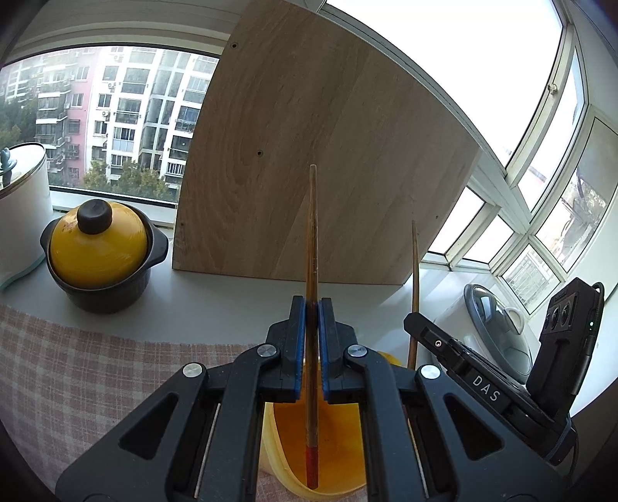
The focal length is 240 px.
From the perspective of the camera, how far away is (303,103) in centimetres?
26.1

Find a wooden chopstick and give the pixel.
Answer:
(312,239)

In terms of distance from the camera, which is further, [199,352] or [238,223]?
[238,223]

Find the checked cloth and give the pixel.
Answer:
(77, 379)

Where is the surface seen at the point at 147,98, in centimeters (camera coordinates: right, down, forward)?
(-26.2, -23.6, 26.4)

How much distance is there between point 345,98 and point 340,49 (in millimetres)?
71

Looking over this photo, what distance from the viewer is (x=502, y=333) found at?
35.1 centimetres

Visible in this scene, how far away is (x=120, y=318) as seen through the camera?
22.7cm

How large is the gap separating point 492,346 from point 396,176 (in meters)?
0.34

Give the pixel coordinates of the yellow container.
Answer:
[340,444]

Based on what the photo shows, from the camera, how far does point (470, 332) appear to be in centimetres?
32.7

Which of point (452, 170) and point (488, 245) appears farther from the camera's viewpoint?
point (488, 245)

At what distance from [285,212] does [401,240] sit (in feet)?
0.89

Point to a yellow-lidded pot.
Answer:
(99, 251)

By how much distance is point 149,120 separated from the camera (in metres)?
0.29

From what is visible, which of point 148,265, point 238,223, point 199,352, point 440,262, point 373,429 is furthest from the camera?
point 440,262

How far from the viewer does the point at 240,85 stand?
0.729ft

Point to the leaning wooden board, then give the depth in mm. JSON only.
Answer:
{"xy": [328, 174], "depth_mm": 334}

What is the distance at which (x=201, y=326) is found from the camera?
0.29 metres

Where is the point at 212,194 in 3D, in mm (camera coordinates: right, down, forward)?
(-127, -65, 291)

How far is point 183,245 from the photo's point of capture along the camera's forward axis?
0.32 m

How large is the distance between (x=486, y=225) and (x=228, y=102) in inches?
37.39

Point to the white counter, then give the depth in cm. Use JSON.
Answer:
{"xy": [232, 309], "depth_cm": 33.3}
